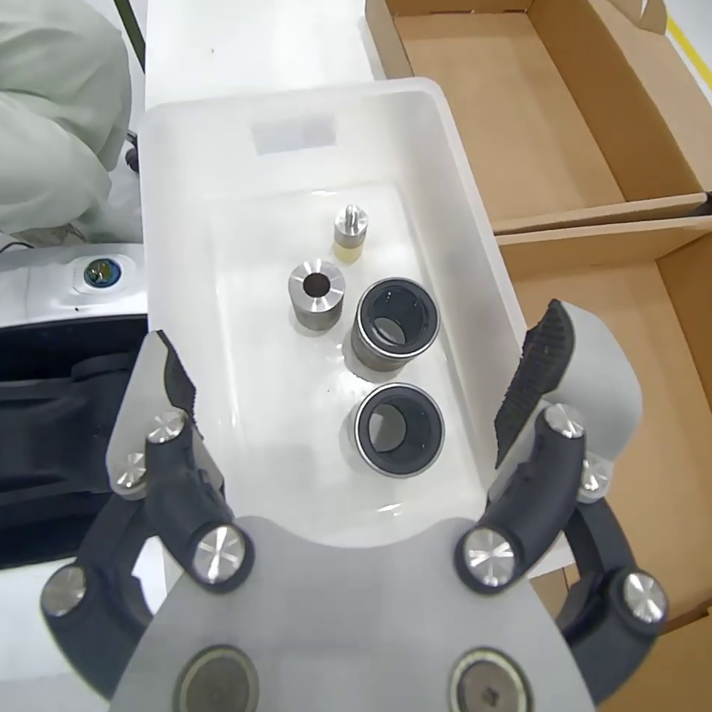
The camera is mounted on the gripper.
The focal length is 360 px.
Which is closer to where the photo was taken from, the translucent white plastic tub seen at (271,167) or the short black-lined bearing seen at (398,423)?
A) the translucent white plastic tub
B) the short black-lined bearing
B) the short black-lined bearing

